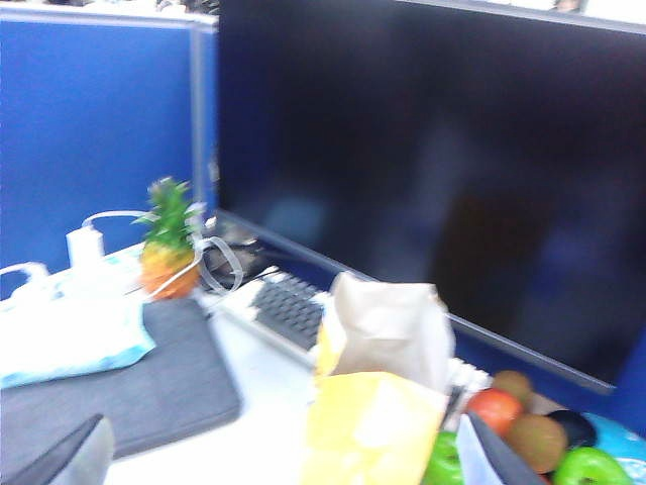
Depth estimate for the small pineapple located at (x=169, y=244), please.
77.8 centimeters.
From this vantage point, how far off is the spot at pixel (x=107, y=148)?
82.1 centimeters.
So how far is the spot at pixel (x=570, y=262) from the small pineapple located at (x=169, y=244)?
60.1 centimeters.
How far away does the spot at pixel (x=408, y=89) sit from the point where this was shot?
53.3 centimeters.
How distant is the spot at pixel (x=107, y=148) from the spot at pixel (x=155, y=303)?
29.2 centimeters.
